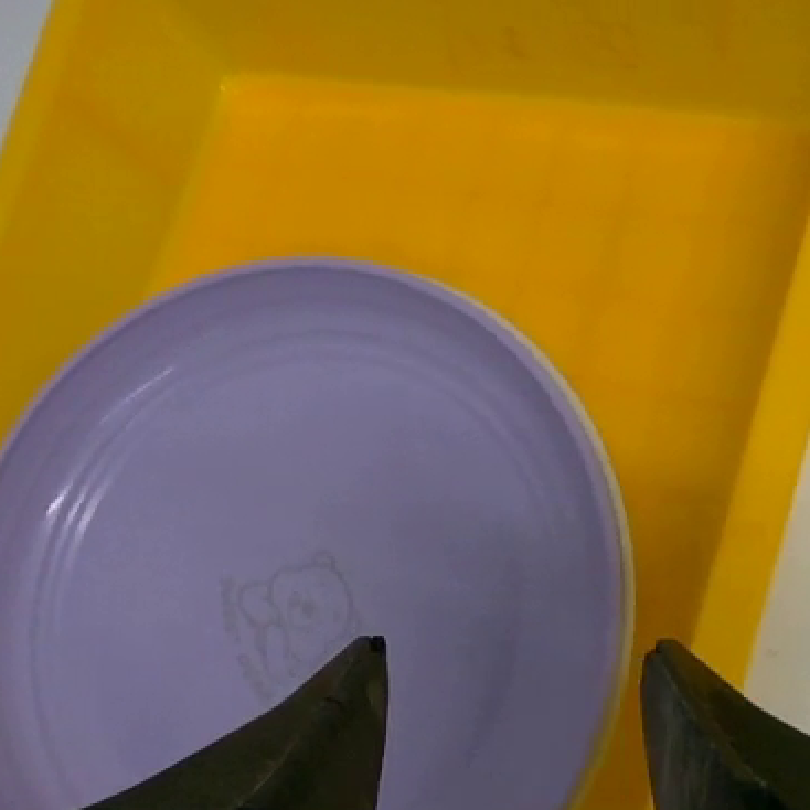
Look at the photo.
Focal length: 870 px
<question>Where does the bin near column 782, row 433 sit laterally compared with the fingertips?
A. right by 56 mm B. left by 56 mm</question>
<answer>A</answer>
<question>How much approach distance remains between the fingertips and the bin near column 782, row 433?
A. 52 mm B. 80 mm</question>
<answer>A</answer>
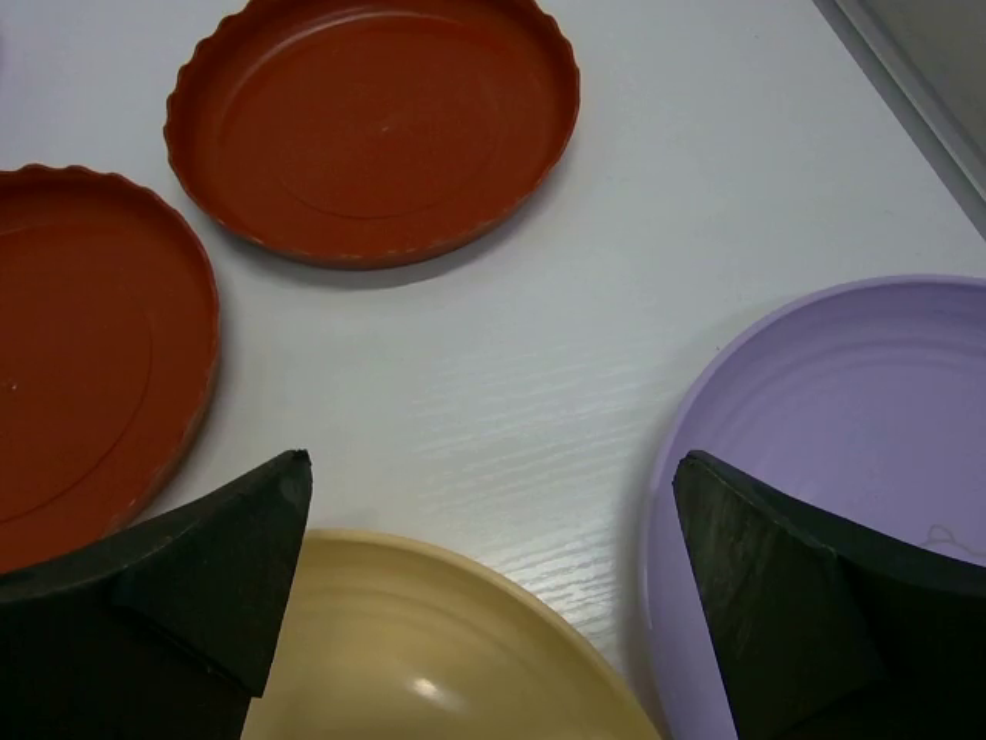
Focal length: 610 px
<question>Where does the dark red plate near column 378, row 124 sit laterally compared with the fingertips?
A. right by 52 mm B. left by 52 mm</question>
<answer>B</answer>
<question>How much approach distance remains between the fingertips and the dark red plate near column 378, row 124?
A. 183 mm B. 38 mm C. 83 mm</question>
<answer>A</answer>
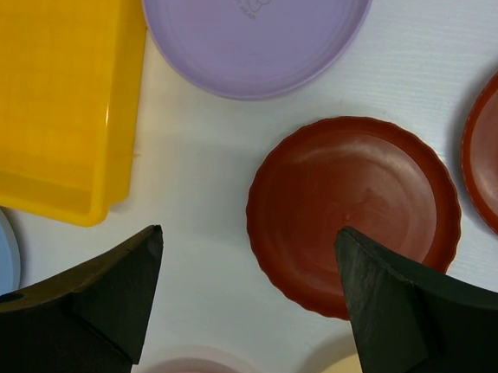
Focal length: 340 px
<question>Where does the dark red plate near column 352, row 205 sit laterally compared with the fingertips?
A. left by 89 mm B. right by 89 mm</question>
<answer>B</answer>
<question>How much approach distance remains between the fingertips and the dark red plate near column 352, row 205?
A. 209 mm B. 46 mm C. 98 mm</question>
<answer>C</answer>
